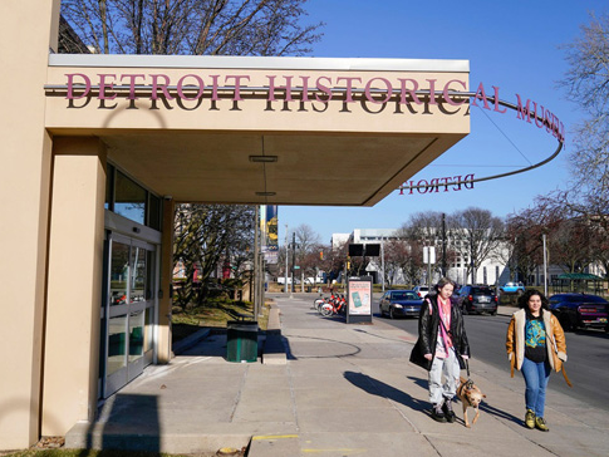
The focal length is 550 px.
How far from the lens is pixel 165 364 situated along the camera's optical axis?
1100 cm

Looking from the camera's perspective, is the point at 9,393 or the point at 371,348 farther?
the point at 371,348

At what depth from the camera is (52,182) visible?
654 centimetres

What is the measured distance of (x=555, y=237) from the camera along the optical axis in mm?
43863

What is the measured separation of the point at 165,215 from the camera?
38.2 ft

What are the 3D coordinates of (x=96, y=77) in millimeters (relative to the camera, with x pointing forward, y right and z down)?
(6419, -2453, -1781)

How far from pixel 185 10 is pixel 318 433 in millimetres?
13035

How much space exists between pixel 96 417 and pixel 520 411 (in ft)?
18.5

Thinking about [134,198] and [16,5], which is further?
[134,198]

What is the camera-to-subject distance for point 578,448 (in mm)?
6085

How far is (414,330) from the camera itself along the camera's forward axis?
2146 cm

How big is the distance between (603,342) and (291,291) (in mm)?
59419

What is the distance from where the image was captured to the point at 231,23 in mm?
16572

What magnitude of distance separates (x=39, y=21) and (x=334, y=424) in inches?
231

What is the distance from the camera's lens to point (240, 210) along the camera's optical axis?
23.7m

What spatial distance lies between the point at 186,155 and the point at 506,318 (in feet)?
85.9

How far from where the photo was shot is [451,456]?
220 inches

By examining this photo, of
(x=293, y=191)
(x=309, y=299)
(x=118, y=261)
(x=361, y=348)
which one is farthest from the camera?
(x=309, y=299)

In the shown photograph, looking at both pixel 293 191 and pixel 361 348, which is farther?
pixel 361 348

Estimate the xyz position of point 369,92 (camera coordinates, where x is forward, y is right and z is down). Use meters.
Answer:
(6.60, 0.77, -1.61)

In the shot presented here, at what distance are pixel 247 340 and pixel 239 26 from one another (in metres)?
9.76

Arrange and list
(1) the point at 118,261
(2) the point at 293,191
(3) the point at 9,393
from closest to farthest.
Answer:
(3) the point at 9,393
(1) the point at 118,261
(2) the point at 293,191

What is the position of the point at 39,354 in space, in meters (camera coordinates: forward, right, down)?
(6.15, -3.00, 1.43)
